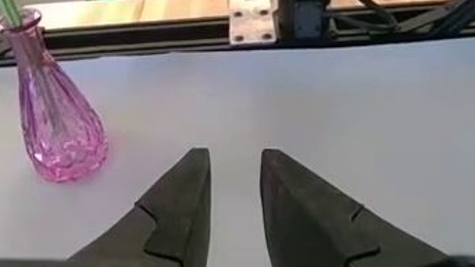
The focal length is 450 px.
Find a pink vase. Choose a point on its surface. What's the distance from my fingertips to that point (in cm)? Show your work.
Where the fingertips would meet: at (240, 173), depth ≈ 11.0 cm
Pink vase: at (64, 136), depth ≈ 36.9 cm
Ahead = object depth - fingertip depth = 36.9 - 11.0 = 25.9 cm
Right of the fingertips ≈ -12.0 cm
Down from the fingertips ≈ 1.6 cm
Total distance = √(ahead² + right² + down²) = √(25.9² + (-12.0)² + 1.6²) = 28.6 cm
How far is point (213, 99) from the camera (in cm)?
44.2
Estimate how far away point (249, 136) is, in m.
0.40
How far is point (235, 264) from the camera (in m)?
0.31
